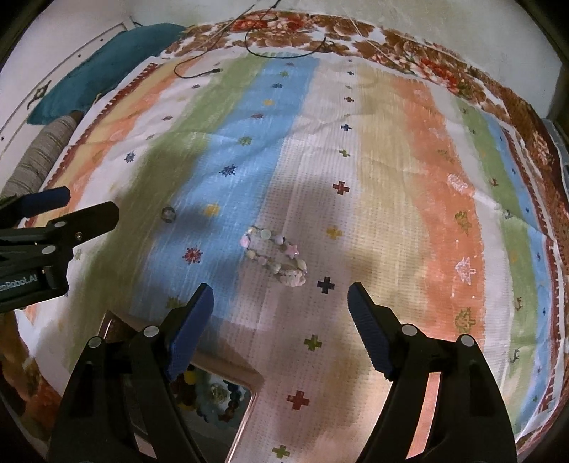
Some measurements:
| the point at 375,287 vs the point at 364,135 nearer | point at 375,287 |
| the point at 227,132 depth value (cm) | 30 |
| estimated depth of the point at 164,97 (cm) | 37 |
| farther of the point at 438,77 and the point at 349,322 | point at 438,77 |
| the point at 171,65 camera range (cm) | 47 |
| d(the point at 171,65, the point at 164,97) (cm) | 25 |
